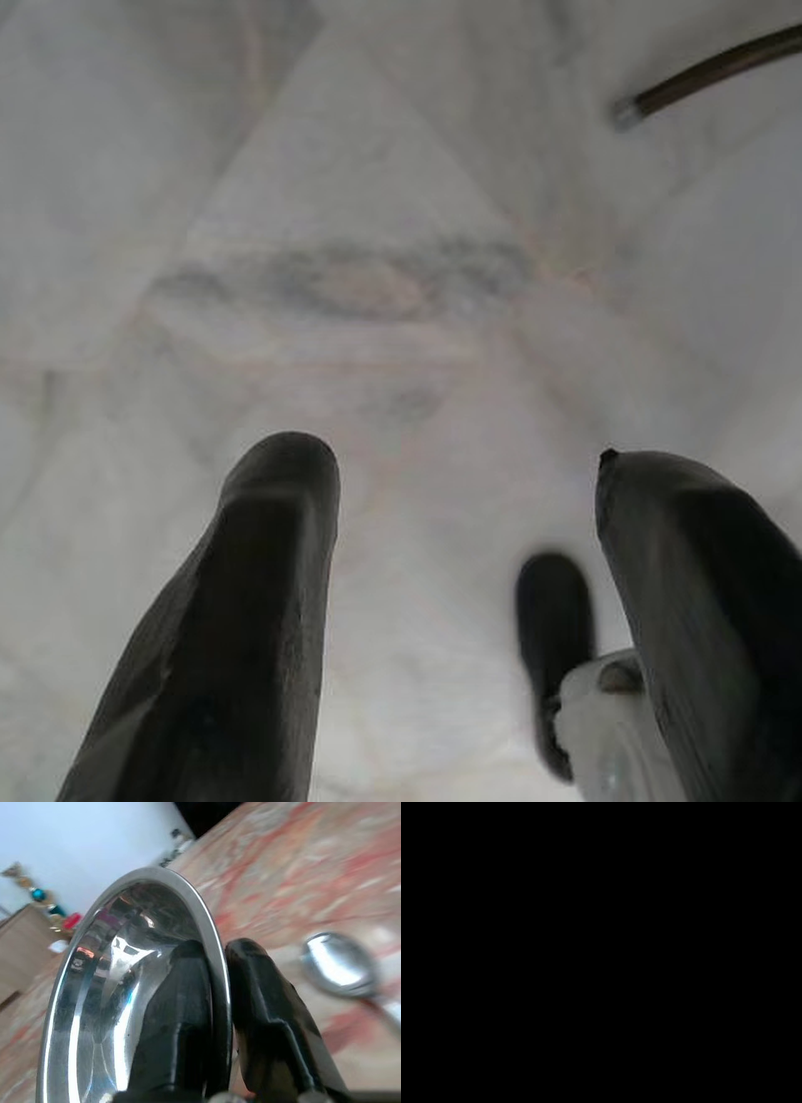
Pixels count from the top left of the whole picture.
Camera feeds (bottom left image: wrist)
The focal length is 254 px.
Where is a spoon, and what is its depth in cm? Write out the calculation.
Pixel: (342, 966)
Opposite edges: (347, 996), (369, 955)
Span in the image = sqrt((369 - 347)^2 + (996 - 955)^2) = 47 px
True span: about 3.1 cm
Distance = focal length * true span / span in the image = 254 * 3.1 / 47 = 16.8 cm
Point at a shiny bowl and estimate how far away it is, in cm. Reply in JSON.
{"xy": [126, 978], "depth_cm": 16.9}
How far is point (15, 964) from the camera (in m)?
0.864
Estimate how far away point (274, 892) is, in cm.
32.6
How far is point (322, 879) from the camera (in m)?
0.281
